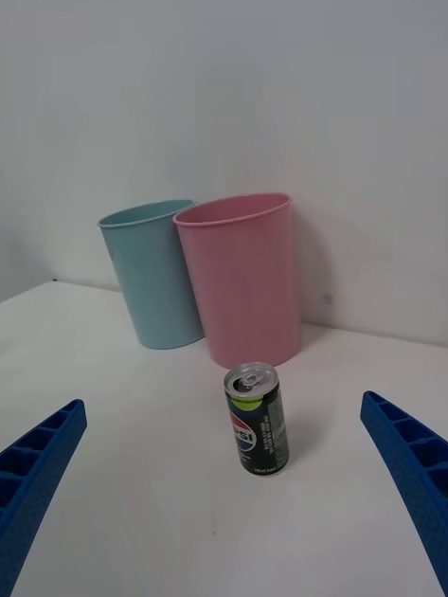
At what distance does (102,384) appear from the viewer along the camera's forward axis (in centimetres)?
57.1

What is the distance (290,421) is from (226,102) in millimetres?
450

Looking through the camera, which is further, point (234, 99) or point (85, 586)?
point (234, 99)

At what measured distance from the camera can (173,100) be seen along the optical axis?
597 mm

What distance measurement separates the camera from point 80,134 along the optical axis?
76.6 centimetres

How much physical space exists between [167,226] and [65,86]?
1.403 ft

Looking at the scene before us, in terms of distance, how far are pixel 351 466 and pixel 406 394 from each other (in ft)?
0.418

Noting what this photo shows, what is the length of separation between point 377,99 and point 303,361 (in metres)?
0.344

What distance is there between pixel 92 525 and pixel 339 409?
288 mm

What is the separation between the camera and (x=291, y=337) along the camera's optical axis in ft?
1.759

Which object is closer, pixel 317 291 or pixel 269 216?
pixel 269 216

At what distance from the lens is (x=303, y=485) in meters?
0.353

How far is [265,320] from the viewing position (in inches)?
19.89

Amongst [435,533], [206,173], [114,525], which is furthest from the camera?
[206,173]

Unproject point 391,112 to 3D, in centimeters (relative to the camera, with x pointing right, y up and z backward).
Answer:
(19.5, 21.7, -43.1)

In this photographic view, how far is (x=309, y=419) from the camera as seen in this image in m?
0.430

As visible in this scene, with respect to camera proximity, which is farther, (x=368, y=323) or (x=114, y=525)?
(x=368, y=323)

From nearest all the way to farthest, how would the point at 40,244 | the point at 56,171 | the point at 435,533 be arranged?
the point at 435,533
the point at 56,171
the point at 40,244

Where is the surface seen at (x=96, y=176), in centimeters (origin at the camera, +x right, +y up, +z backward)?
(-27.4, 26.1, -79.5)

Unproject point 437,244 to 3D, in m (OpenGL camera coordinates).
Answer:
(0.267, 0.067, -0.465)

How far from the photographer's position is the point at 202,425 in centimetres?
45.3

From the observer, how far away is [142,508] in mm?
361

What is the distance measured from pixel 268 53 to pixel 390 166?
0.216 m
